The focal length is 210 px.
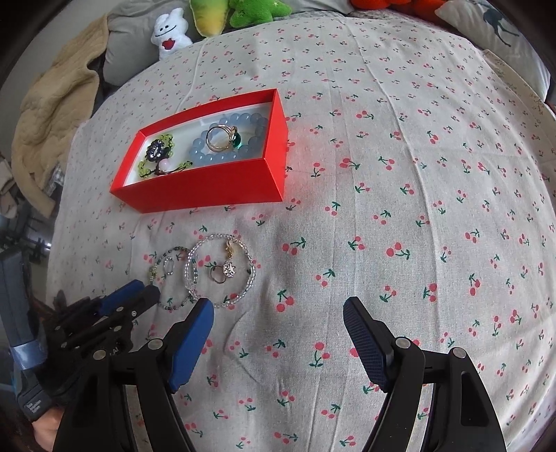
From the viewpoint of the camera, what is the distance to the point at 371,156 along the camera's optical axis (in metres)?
0.168

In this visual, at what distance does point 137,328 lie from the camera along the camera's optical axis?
6.72 inches

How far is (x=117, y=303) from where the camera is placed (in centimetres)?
14.2

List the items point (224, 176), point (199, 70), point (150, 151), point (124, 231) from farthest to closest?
point (199, 70) > point (124, 231) > point (150, 151) > point (224, 176)

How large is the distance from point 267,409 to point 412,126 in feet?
0.944

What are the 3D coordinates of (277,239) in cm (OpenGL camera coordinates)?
(-0.1, 0.4, -16.7)

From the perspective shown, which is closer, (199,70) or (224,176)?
(224,176)

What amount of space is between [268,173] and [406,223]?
0.364ft

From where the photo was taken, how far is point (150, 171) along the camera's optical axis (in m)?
0.183

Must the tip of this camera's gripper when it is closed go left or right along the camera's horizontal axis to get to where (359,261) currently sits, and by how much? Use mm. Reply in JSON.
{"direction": "right", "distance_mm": 56}

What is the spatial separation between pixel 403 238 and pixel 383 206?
1.20 inches

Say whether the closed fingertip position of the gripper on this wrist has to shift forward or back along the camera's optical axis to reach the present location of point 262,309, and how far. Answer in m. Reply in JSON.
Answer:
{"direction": "forward", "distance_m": 0.023}

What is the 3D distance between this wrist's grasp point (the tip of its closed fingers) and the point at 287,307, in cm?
2.1

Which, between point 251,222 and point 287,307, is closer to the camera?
point 287,307

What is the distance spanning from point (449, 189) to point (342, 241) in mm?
115

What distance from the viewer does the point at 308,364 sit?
0.126 m

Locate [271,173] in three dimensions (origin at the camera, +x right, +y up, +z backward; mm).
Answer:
(-5, 50, -144)

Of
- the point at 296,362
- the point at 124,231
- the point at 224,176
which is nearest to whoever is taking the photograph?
the point at 296,362

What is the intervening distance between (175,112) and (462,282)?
1.353 ft

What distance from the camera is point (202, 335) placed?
93mm

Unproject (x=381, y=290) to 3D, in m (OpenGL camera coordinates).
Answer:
(0.072, -0.033, -0.137)

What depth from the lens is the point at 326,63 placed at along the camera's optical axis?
231mm

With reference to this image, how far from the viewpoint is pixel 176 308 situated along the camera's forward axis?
0.560ft

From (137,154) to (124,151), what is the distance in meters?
0.137

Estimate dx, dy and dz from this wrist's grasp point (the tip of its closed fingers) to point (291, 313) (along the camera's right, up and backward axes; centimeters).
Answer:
(0.8, -1.2, -1.6)

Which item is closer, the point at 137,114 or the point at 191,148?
the point at 191,148

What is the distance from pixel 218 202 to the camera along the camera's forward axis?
7.38 inches
